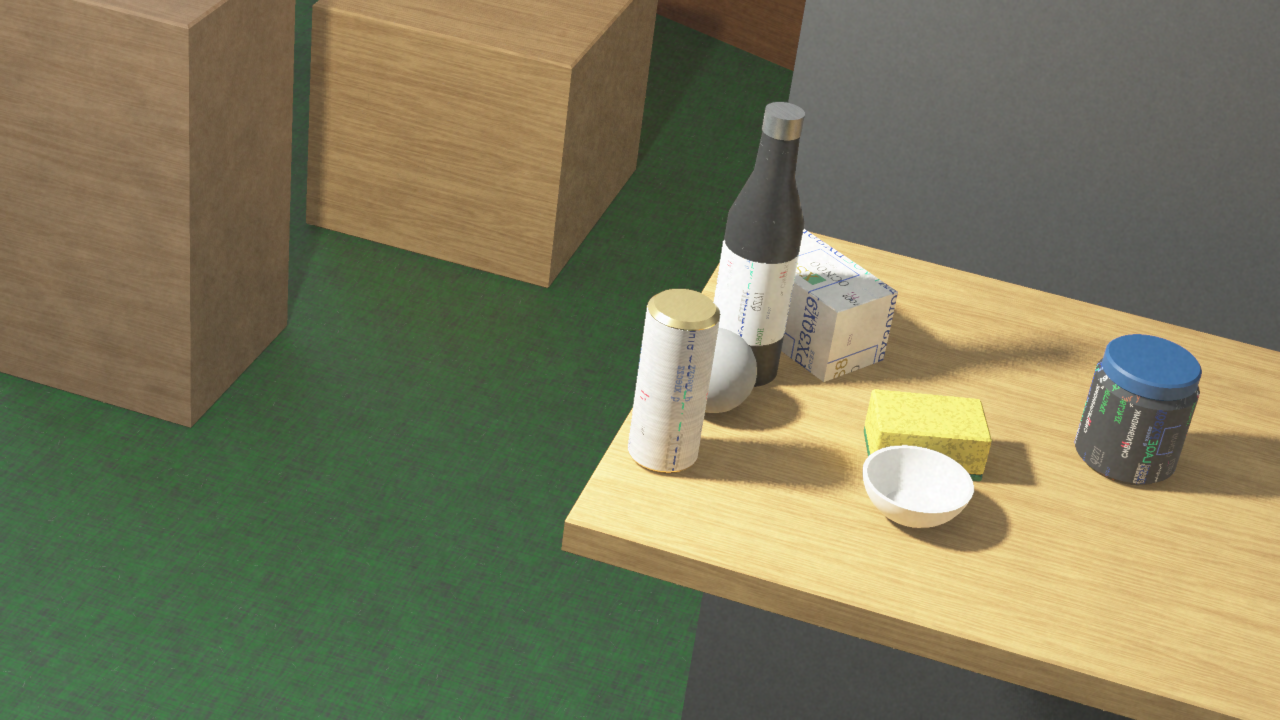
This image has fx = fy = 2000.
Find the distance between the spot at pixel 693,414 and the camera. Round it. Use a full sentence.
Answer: The distance between the lens and the spot at pixel 693,414 is 5 feet.
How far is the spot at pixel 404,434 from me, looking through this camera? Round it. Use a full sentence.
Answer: The depth at the spot at pixel 404,434 is 10 feet.
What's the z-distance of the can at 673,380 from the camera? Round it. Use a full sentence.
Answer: The can at 673,380 lies at roughly 5 feet from the camera.
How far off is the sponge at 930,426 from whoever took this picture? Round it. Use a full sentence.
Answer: The z-distance from the camera to the sponge at 930,426 is 5 feet.
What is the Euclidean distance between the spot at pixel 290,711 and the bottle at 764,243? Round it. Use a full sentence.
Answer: Going straight from the spot at pixel 290,711 to the bottle at 764,243 covers 4 feet.
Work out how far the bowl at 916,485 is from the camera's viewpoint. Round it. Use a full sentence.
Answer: The bowl at 916,485 lies at roughly 5 feet from the camera.
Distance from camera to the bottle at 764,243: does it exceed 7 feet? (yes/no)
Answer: no
